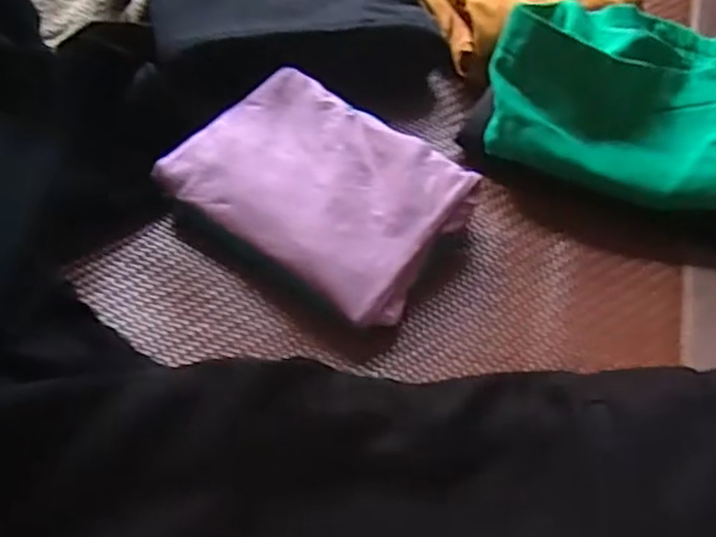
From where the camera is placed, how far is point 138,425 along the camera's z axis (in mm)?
479

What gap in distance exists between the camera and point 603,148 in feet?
2.029

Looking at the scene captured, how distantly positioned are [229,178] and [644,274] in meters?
0.345

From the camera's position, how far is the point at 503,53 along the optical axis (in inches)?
24.51

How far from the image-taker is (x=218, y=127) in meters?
0.617

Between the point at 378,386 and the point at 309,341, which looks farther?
the point at 309,341

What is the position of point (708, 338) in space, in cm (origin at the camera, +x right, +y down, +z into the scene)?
(26.7, 5.3, 56.8)

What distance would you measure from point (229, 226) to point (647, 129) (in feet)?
1.178

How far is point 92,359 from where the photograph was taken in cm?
49.2

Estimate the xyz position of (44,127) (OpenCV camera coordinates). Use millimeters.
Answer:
(-238, -107, 552)

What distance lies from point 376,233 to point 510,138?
0.484ft

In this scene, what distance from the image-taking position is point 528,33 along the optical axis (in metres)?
0.611

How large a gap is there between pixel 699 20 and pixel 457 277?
1.425ft

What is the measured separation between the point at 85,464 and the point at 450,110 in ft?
1.496

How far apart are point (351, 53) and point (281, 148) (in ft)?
0.809

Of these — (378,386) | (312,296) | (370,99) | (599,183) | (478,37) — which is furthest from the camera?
(370,99)

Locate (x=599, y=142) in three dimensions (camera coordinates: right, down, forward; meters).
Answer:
(0.203, -0.106, 0.624)

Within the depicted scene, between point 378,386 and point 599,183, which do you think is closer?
point 378,386

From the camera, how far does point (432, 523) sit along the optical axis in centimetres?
46.5

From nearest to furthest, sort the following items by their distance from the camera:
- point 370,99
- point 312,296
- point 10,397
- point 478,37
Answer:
point 10,397 → point 312,296 → point 478,37 → point 370,99

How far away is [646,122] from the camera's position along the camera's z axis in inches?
24.70

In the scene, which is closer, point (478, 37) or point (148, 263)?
point (148, 263)

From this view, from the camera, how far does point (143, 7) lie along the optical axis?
704mm
